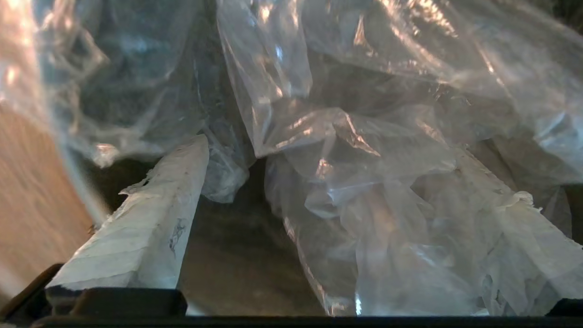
The estimated depth of the spot at column 25, row 235 from the camera is 73.3 centimeters.
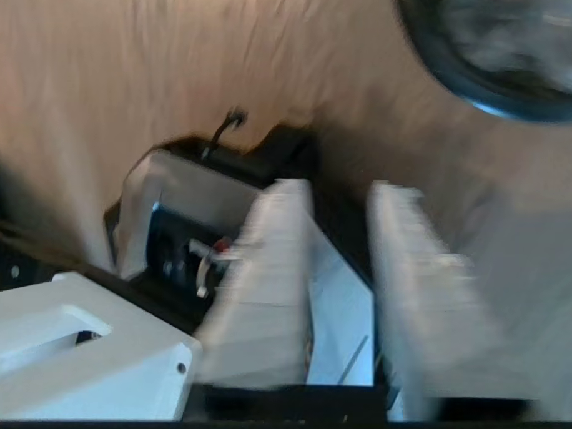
The estimated depth of the spot at column 399, row 79 from the camera is 61.2 centimeters.
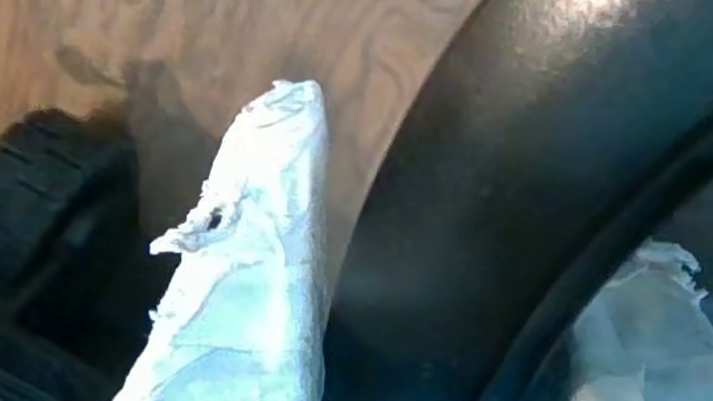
The estimated depth of the spot at column 39, row 232 from the camera is 43.9 centimeters.
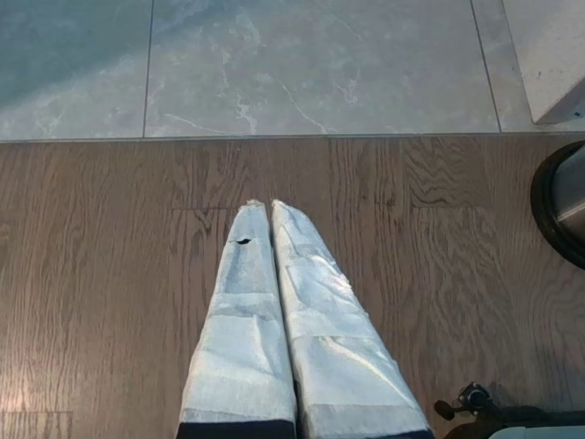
The estimated depth of the spot at column 141, row 349 from the camera is 66.6 centimeters.
